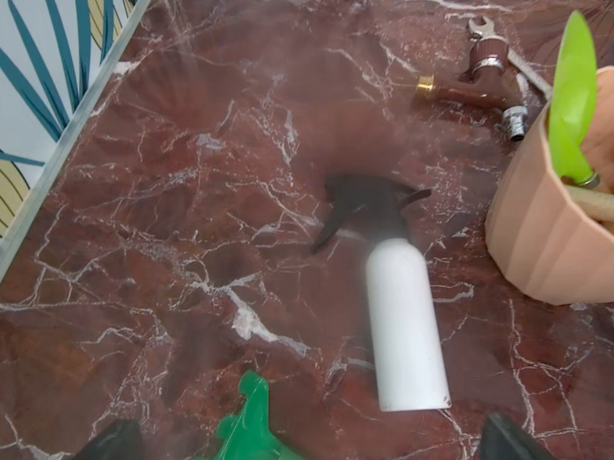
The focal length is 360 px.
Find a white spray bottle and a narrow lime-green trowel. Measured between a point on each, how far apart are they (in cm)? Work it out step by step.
White spray bottle: pixel (404, 319), depth: about 25.2 cm
Narrow lime-green trowel: pixel (574, 98), depth: about 22.8 cm
Difference in the image plane: about 17.1 cm
Depth difference = 25.2 - 22.8 = 2.4 cm
Straight-line distance = sqrt(difference in the image plane^2 + depth difference^2) = sqrt(17.1^2 + 2.4^2) = 17.3 cm
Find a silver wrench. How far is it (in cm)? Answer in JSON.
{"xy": [521, 65], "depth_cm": 40.2}
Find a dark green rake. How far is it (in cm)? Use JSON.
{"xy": [249, 441], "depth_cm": 25.4}
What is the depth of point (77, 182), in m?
0.36
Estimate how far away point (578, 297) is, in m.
0.26
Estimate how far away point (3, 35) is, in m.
0.35
